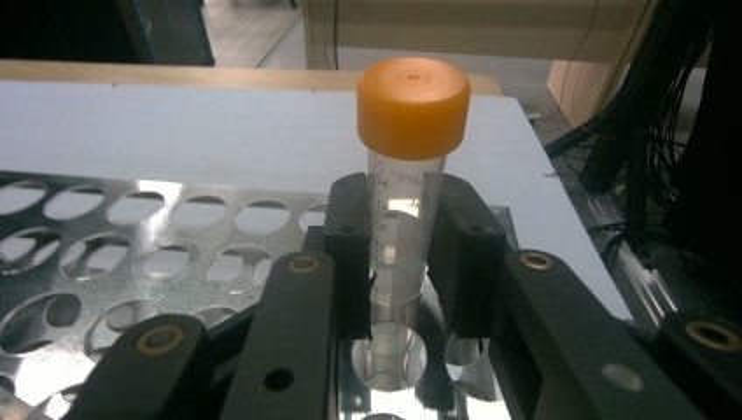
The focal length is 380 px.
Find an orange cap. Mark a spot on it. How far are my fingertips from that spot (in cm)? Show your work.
Where the fingertips would meet: pixel (400, 232), depth: about 11.2 cm
Orange cap: pixel (413, 90), depth: about 5.9 cm
Forward = object depth - fingertip depth = 5.9 - 11.2 = -5.3 cm
Right of the fingertips: about -0.2 cm
Down from the fingertips: about -2.5 cm
Total distance = sqrt(forward^2 + right^2 + down^2) = sqrt((-5.3)^2 + (-0.2)^2 + (-2.5)^2) = 5.9 cm
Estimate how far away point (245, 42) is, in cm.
246.3
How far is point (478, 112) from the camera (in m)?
0.34
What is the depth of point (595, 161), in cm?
128.0
